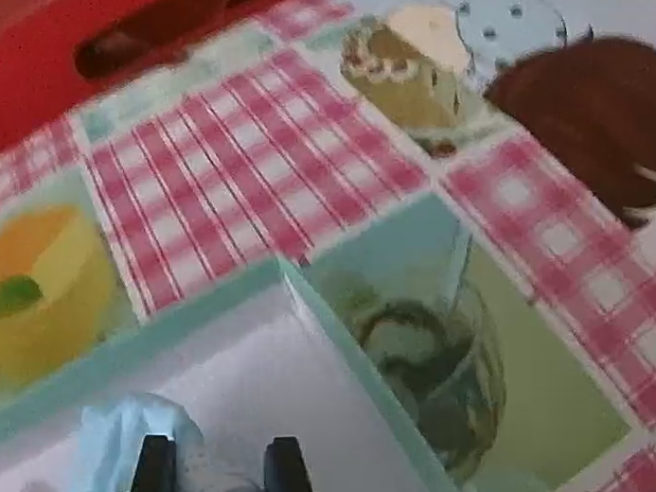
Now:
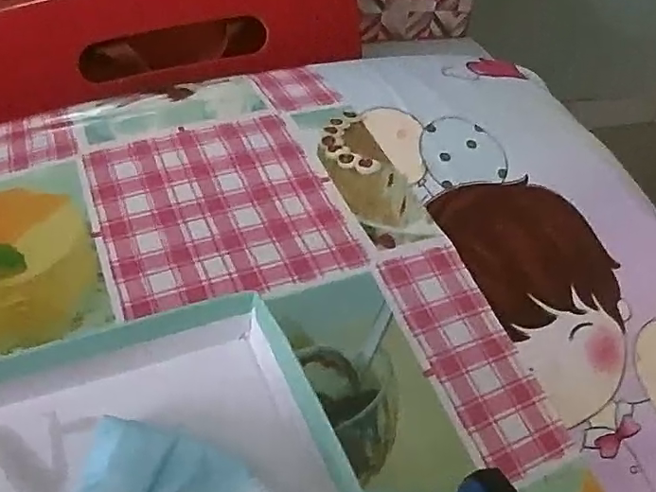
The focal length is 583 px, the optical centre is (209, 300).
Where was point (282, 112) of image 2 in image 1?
[293, 43]
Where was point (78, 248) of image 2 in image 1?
[93, 258]
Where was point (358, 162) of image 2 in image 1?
[391, 69]
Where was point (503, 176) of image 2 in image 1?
[562, 36]
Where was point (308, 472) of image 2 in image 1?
[394, 468]
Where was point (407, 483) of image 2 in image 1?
[531, 454]
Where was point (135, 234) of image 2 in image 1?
[151, 224]
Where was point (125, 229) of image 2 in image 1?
[140, 222]
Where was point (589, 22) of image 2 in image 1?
out of view
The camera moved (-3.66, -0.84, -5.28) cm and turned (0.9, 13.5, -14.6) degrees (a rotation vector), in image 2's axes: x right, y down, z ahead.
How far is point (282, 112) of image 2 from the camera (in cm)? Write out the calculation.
In image 1: (293, 43)
Lens distortion: too large to triangulate
Depth by eye ≈ 34.9 cm
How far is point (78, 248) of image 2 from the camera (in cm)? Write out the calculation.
In image 1: (93, 258)
Lens distortion: small
Without the rotation = (93, 258) rotated by (-0.9, -13.5, 14.6) degrees = (-43, 216)
Parallax in x = -43 - 78 = -121 px
Pixels from centre = -43 - 209 = -252 px
Depth = (focal length × move right - pixels from centre × move ahead) / parallax = (583 × (-3.66) - (-252) × (-5.28)) / (-121) = (-2133.78 - 1330.56) / (-121) = -3464.34 / (-121) = 28.6 cm
